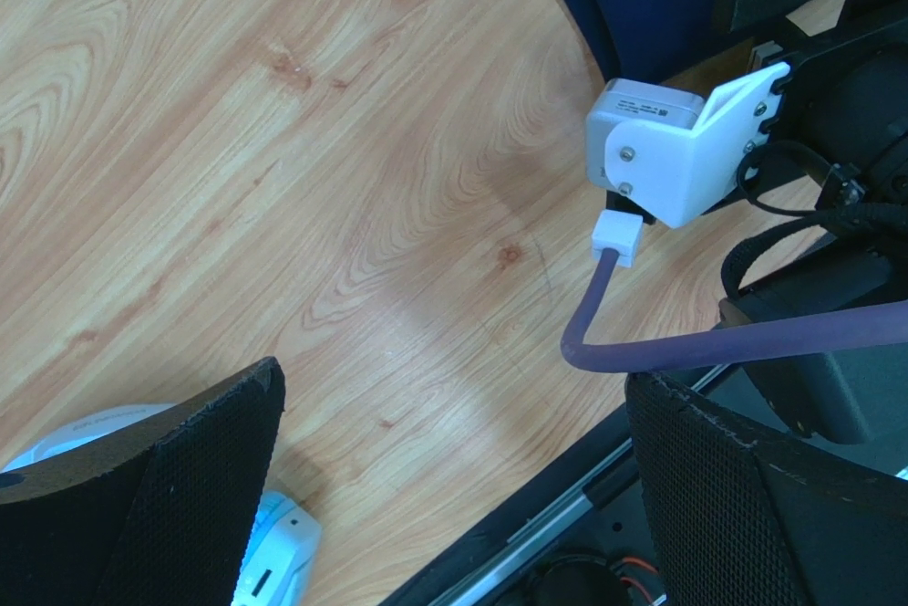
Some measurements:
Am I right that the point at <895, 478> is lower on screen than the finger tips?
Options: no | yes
yes

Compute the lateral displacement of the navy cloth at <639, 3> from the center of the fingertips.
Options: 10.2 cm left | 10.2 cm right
10.2 cm right

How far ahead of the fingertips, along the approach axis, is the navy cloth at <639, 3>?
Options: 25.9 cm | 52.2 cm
25.9 cm

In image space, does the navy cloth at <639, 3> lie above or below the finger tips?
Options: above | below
above

